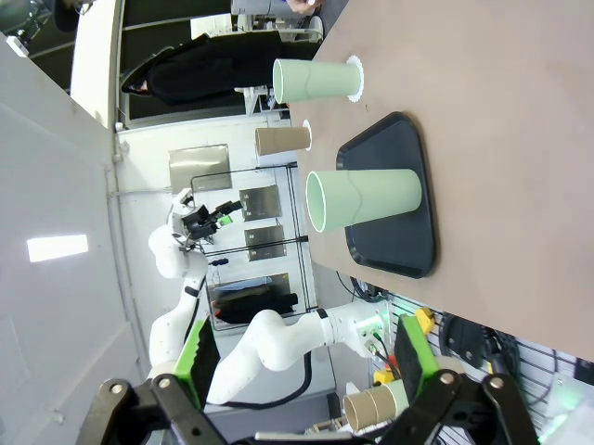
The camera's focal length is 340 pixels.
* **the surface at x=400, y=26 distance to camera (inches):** 17.2
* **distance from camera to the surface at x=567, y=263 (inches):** 9.8
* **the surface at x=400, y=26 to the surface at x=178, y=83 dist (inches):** 85.0
